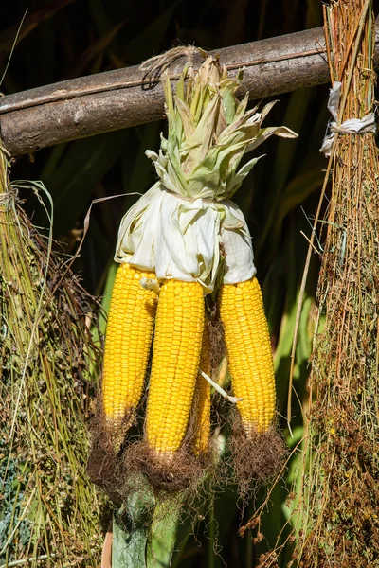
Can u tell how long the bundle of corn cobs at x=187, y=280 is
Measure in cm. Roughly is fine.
That's around 38 centimeters.

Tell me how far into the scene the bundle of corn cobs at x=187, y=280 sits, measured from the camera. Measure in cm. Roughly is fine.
Its depth is about 102 centimeters.

